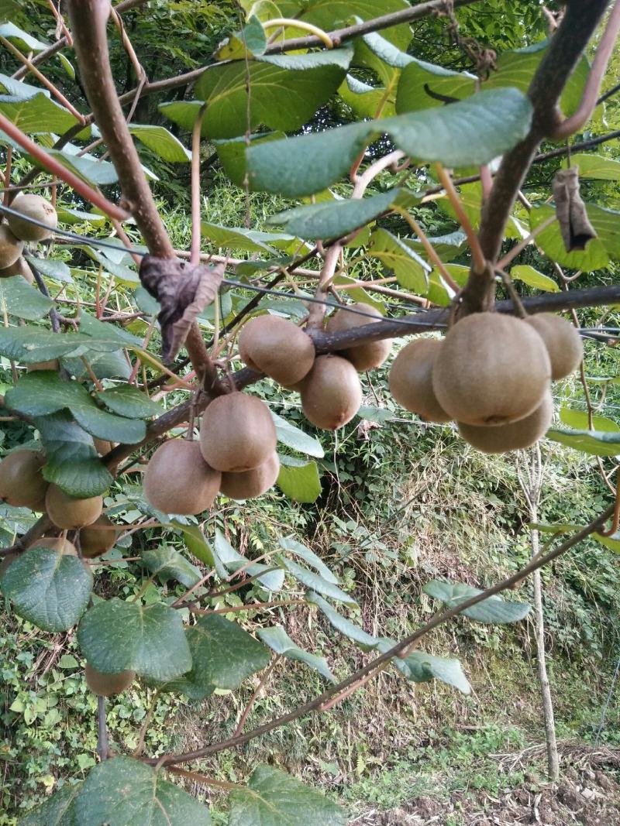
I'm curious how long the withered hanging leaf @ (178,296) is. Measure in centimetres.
~5.5 cm

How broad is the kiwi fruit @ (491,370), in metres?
~0.055 m

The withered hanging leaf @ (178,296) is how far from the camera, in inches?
~17.6 in

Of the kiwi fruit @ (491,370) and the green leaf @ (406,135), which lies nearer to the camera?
the green leaf

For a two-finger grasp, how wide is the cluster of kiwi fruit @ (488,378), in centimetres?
~9.4 cm

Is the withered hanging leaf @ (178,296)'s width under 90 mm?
yep

